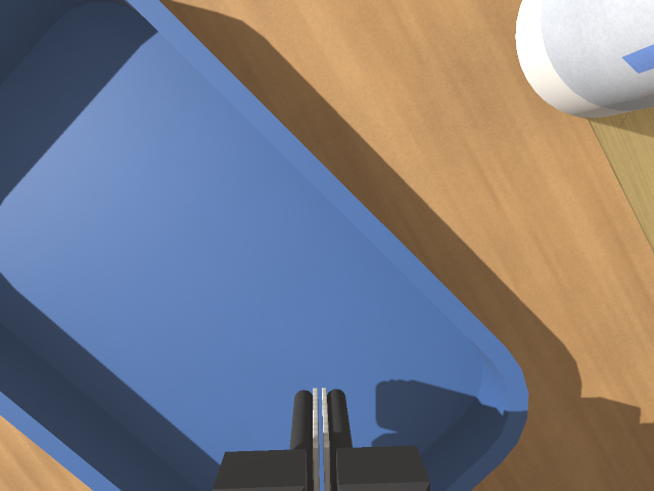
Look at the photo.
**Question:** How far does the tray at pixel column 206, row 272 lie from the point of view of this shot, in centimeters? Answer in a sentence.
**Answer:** The camera sees the tray at pixel column 206, row 272 at a depth of 13.6 cm.

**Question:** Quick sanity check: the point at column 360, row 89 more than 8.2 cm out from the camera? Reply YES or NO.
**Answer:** YES.

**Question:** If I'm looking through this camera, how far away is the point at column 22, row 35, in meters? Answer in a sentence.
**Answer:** From the viewpoint of this photo, the point at column 22, row 35 is 0.119 m away.

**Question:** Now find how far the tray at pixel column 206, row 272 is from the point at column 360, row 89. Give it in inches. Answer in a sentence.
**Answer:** The estimated distance from the tray at pixel column 206, row 272 to the point at column 360, row 89 is 2.8 in.

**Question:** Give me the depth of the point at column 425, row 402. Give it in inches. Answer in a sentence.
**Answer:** The distance from the camera to the point at column 425, row 402 is 5.7 in.

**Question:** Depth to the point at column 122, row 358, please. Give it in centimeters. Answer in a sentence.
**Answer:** The range from the camera to the point at column 122, row 358 is 13.9 cm.

